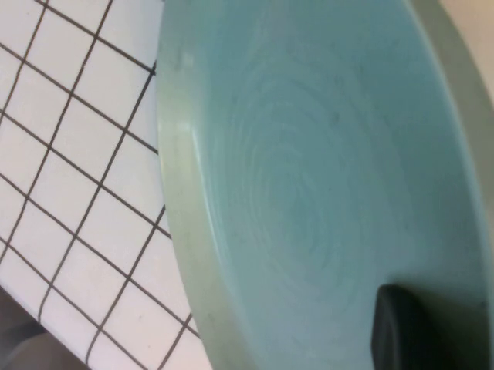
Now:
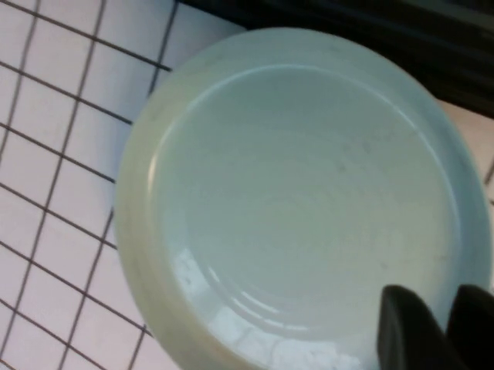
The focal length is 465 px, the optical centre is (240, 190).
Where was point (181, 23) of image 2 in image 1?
out of view
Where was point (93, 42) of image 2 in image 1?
out of view
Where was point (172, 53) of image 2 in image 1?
out of view
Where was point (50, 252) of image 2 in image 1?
[113, 181]
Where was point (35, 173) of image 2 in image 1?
[106, 93]
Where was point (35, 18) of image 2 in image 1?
out of view
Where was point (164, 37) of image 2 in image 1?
out of view
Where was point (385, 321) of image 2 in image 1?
on the gripper
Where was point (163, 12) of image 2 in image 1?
out of view
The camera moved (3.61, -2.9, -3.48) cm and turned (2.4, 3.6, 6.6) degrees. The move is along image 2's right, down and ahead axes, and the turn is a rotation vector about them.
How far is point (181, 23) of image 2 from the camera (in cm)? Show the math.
Match in image 1: out of view, so can't triangulate
Depth by eye ≈ 30.2 cm
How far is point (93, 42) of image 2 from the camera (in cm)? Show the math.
Match in image 1: out of view, so can't triangulate
Depth by eye ≈ 32.5 cm
